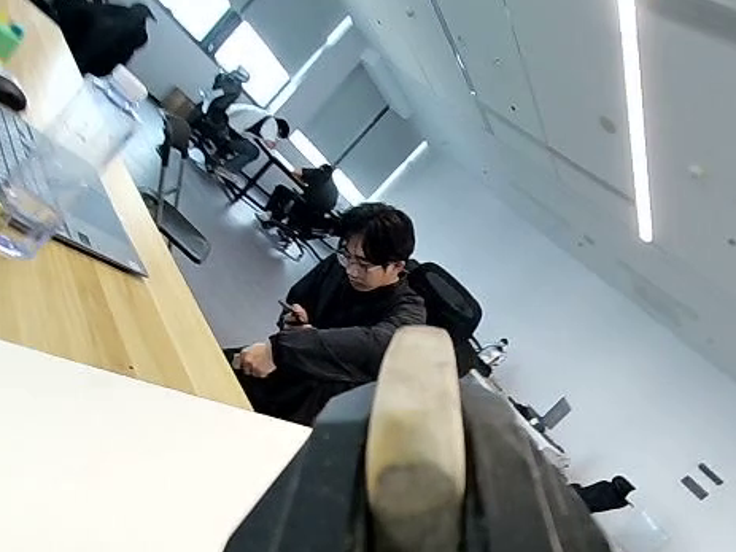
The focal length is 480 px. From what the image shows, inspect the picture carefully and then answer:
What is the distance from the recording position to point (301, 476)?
64 mm

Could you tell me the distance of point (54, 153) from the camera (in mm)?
513

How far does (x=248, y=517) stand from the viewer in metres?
0.061

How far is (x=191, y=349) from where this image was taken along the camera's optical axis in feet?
2.122

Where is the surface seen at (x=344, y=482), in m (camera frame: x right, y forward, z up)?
(-0.003, 0.061, -0.027)

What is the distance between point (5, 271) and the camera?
0.494 m

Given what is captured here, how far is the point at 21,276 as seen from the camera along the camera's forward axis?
50.6 cm

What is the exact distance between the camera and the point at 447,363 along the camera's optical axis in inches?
3.17

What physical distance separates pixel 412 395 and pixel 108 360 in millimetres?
515

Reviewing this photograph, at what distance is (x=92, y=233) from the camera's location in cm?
67.6

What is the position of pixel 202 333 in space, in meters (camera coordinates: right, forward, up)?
(-0.236, 0.706, -0.084)

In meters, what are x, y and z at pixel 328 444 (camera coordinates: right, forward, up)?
(-0.006, 0.069, -0.025)

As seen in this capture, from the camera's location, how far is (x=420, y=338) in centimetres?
9.0
